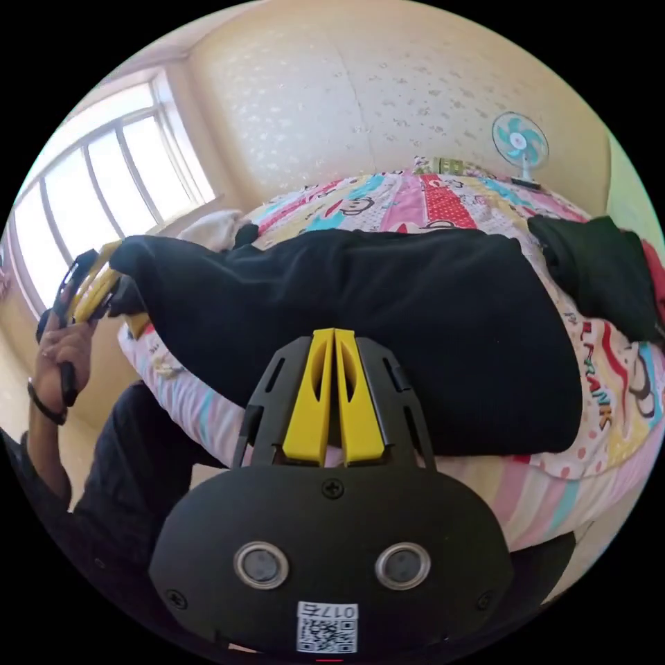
Query: please estimate depth for the spot at (416,226)
In millimetres, please.
Result: 376
Query: In this image, which is closer: the spot at (368,201) or the spot at (275,189)?
Result: spot at (368,201)
Query: distance from camera to the spot at (171,234) (millimetres)?
Result: 1207
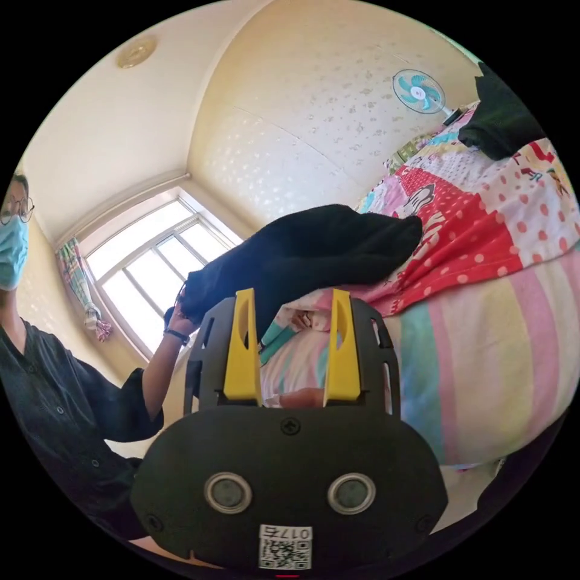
Query: please estimate depth for the spot at (212,367)
In millimetres, please.
Result: 67
Query: In this image, which is closer: the spot at (253,386) or the spot at (185,255)?
Result: spot at (253,386)
Query: distance from camera to the spot at (380,274) (millimetres)?
Result: 176
